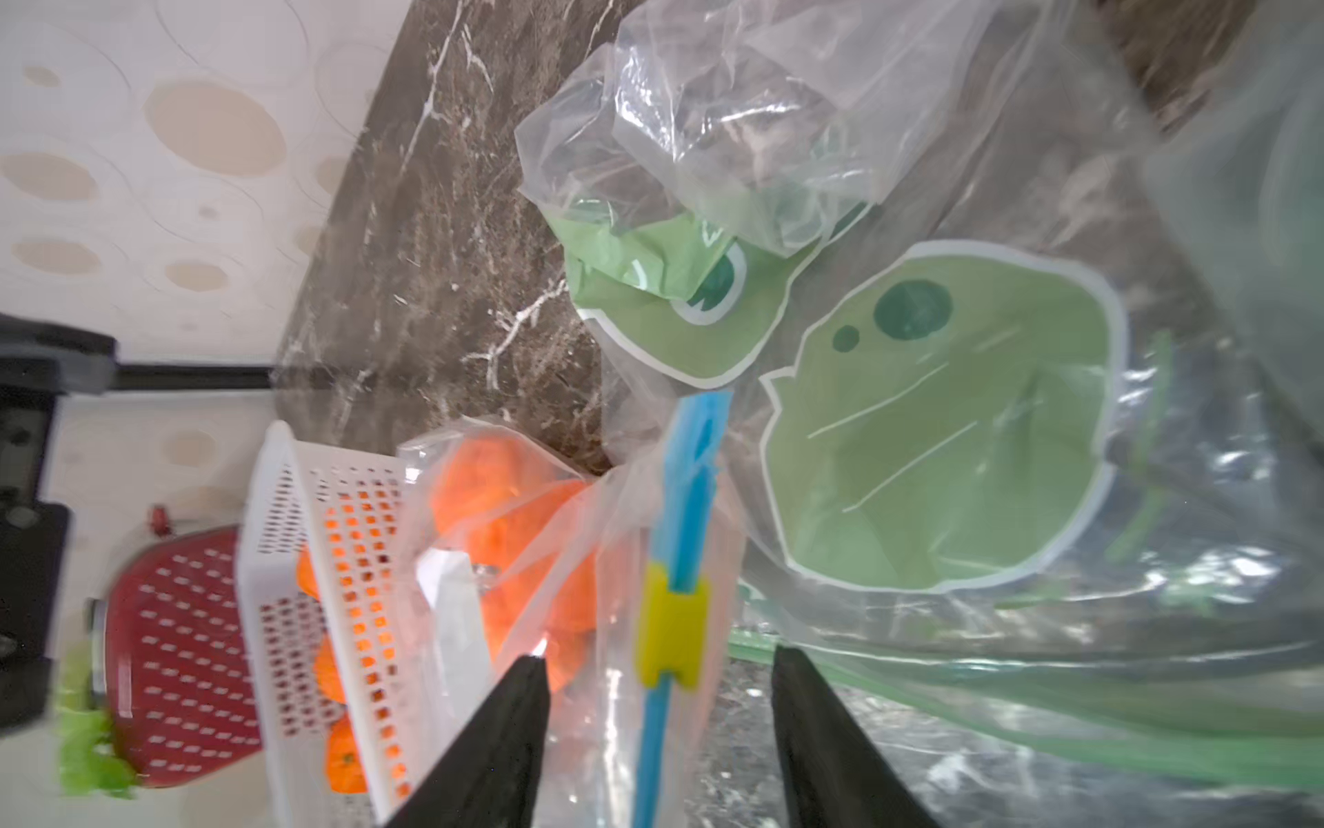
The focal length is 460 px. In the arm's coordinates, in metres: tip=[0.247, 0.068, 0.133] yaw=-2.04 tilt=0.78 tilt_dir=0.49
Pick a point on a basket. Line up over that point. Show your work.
Basket: at (324, 495)
Spot straight below the gripper: (854, 533)
Error right in the image ≈ -0.344 m
Error up in the image ≈ -0.018 m (measured parallel to the ground, though from here the point appears above the landing spot)
Image right, in the arm's axes = (cos(yaw), sin(yaw)) = (cos(-2.04), sin(-2.04)) = (-0.452, -0.892)
Image up, in the arm's axes = (-sin(yaw), cos(yaw)) = (0.892, -0.452)
Move = error right × image right + error up × image up = -0.344 × (-0.452, -0.892) + (-0.018) × (0.892, -0.452) = (0.139, 0.315) m
Target = tip + move = (0.247, 0.068) + (0.139, 0.315) = (0.386, 0.383) m
Length of the move = √(0.139² + 0.315²) = 0.344 m
Lined up before the move (within 0.02 m)? 0.344 ≥ 0.02, so no
